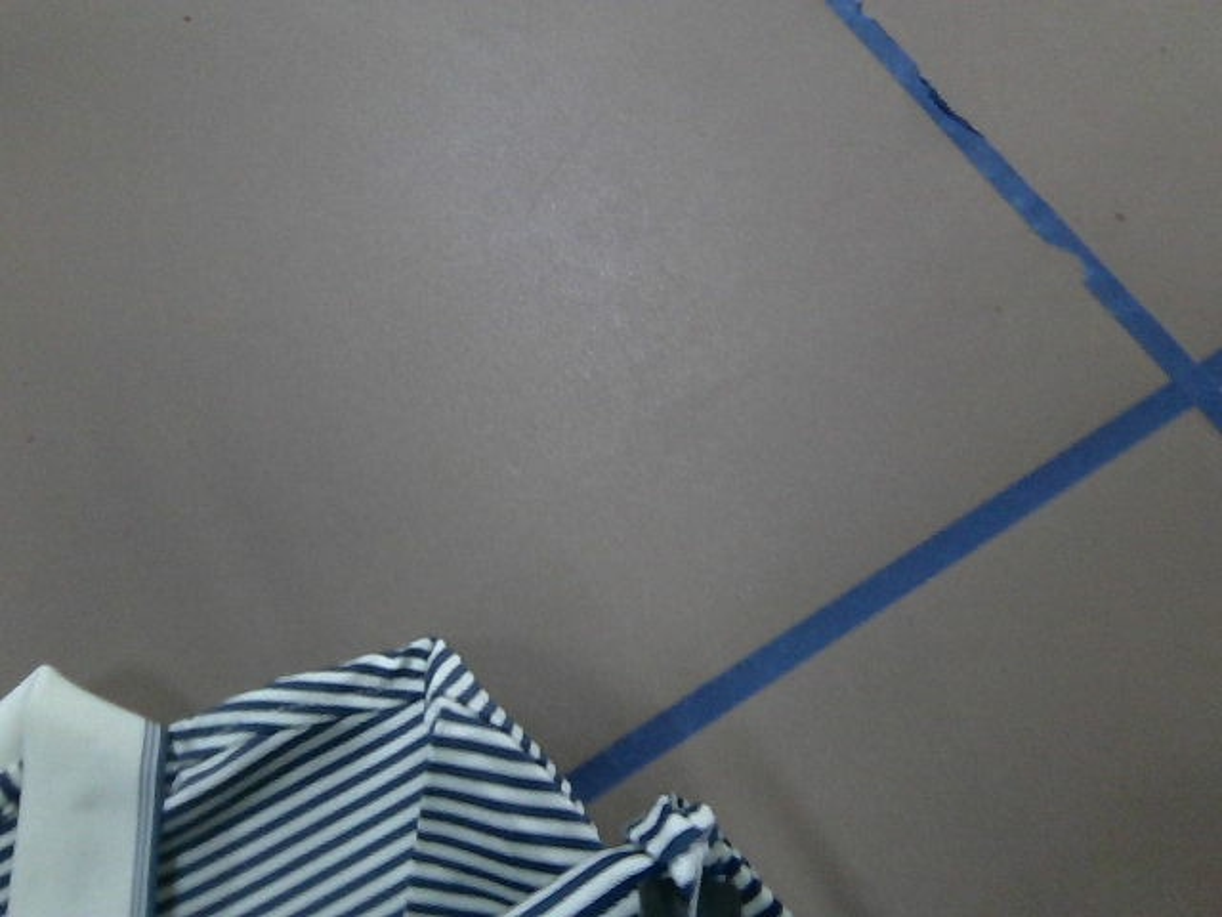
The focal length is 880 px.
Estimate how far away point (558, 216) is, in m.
0.287
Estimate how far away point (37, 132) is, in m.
0.315
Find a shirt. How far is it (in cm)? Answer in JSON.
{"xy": [367, 788], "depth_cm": 22.5}
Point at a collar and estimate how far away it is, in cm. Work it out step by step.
Location: (86, 753)
Edge pixels: (21, 790), (157, 790)
Apparent span = 157 - 21 = 136 px
Physical span ≈ 3.6 cm
Distance = focal length · physical span / apparent span = 880 · 3.6 / 136 = 23.3 cm
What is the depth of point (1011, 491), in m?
0.245
